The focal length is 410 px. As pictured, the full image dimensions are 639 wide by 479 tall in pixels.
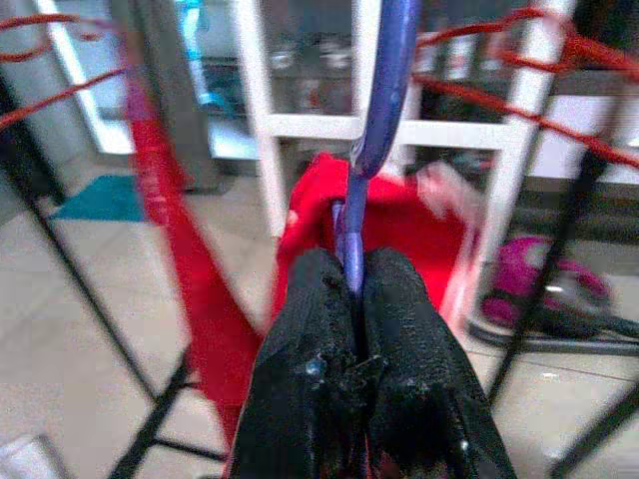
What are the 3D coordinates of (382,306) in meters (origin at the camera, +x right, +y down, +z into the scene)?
(0.011, 0.013, 0.071)

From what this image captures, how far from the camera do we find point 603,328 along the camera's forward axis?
36.51 inches

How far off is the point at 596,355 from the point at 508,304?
0.795 feet

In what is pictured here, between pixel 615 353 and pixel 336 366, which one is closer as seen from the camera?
pixel 336 366

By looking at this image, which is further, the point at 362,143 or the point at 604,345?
the point at 604,345

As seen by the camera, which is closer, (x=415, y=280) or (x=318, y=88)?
(x=415, y=280)

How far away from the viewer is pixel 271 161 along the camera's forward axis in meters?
1.133

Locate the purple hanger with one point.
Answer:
(378,110)

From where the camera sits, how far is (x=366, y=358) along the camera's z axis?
72 millimetres

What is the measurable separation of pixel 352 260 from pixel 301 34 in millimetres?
1008

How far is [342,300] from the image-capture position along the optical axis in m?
0.073

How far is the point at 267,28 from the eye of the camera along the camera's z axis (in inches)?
37.85

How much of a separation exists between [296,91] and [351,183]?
3.364 feet

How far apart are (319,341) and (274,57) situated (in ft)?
3.472

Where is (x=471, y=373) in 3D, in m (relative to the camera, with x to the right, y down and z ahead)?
(0.024, 0.022, 0.063)

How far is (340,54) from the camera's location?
0.968 m

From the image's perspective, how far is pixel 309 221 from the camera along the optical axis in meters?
0.122

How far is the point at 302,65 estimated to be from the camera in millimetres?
1007
